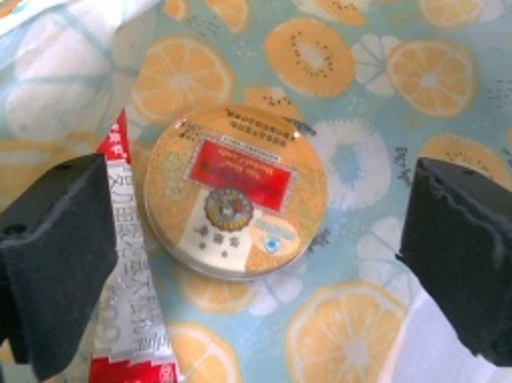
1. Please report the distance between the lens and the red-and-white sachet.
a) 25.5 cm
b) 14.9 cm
b
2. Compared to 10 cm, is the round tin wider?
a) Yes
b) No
b
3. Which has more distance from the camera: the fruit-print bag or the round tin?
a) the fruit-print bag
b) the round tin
a
